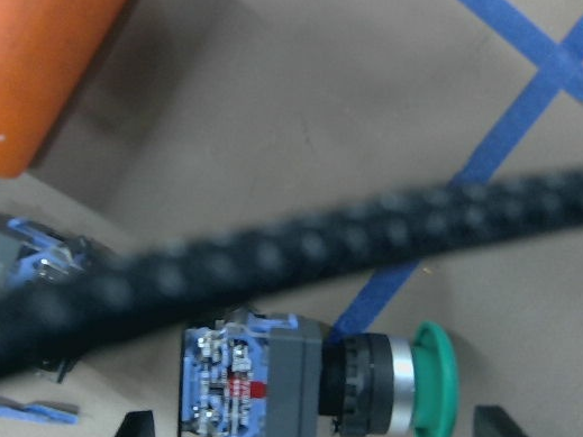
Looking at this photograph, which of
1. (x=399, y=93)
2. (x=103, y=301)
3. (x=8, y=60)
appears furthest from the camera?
(x=399, y=93)

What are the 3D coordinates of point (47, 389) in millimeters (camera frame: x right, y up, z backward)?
(-80, -56, -167)

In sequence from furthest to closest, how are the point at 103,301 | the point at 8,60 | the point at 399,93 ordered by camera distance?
the point at 399,93 → the point at 103,301 → the point at 8,60

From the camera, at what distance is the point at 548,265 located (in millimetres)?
181

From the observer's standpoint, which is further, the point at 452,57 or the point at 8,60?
the point at 452,57

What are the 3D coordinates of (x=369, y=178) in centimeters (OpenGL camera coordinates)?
(2.6, 1.3, -17.4)

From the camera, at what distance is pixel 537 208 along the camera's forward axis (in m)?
0.180

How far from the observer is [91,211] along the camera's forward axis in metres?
0.167

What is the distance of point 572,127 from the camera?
0.589ft

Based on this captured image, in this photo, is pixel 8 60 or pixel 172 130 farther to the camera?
pixel 172 130

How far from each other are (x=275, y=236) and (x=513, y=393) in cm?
10.0

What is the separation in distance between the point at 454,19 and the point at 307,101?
0.056m

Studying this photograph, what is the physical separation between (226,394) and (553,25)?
0.158 m

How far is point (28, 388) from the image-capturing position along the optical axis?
0.166 metres

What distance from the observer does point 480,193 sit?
17.8 cm

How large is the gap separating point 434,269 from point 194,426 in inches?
3.64

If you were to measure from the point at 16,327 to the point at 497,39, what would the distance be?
17.2cm

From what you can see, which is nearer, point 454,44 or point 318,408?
point 318,408

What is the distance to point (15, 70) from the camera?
4.98 inches

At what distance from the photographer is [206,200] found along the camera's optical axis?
0.558 ft

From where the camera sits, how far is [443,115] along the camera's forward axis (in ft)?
0.576

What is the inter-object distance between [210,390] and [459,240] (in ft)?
0.314

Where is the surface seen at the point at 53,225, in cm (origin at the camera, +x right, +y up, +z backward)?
(-7.7, -0.2, -16.5)
